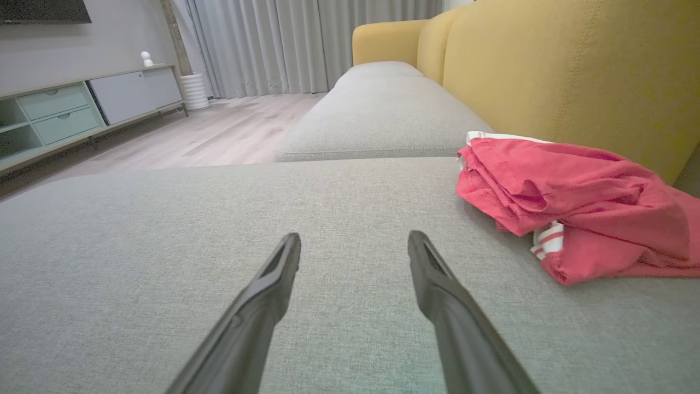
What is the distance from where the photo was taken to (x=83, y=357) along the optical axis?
0.17m

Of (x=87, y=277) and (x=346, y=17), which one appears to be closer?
(x=87, y=277)

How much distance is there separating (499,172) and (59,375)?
37.1cm

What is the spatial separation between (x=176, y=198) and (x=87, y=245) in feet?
0.34

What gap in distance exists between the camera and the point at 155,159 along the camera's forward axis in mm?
1740

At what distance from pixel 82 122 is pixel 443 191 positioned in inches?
101.12

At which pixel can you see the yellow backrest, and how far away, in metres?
[573,70], 0.457 metres

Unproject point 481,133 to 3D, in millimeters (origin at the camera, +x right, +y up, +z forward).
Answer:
(149, 97, 303)

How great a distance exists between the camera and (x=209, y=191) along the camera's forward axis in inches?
13.93

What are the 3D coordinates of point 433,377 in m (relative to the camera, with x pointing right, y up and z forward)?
(0.048, -0.091, 0.153)

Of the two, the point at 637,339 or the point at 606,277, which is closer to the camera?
the point at 637,339

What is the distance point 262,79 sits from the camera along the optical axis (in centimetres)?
358.4

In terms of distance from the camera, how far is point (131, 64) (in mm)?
2496

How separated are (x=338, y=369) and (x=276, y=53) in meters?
4.03

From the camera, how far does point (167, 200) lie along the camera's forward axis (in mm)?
341

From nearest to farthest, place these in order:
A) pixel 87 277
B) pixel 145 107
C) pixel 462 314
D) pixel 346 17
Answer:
pixel 462 314, pixel 87 277, pixel 145 107, pixel 346 17

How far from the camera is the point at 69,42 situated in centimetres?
193.7

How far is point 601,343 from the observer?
0.528 feet
